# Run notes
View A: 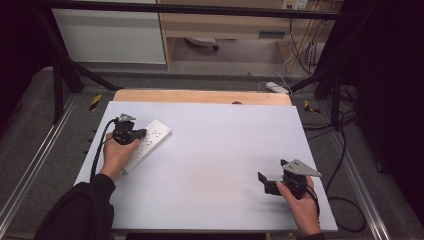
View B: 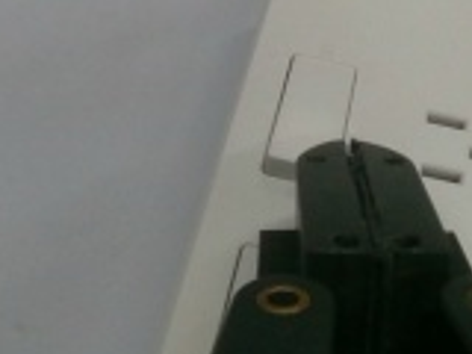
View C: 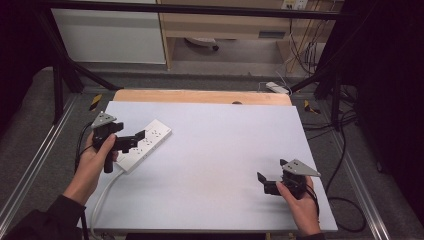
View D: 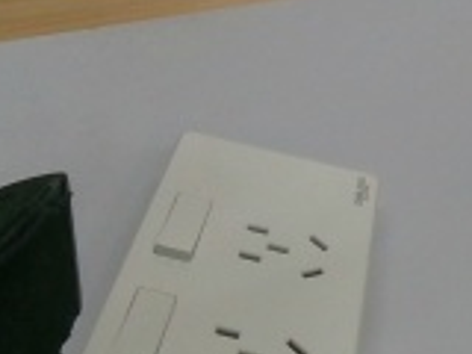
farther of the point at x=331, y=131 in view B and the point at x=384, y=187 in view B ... point at x=331, y=131 in view B
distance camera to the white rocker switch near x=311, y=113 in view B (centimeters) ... 12.5
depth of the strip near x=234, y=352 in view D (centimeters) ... 20.8
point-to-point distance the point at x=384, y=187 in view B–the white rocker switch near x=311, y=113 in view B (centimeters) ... 3.9
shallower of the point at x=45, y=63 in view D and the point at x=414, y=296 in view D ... point at x=414, y=296 in view D
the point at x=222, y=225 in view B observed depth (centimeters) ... 11.4
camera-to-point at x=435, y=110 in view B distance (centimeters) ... 12.8
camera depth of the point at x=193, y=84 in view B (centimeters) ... 16.0
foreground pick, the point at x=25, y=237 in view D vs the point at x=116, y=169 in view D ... point at x=25, y=237 in view D
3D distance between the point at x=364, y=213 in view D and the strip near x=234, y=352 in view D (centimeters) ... 7.9
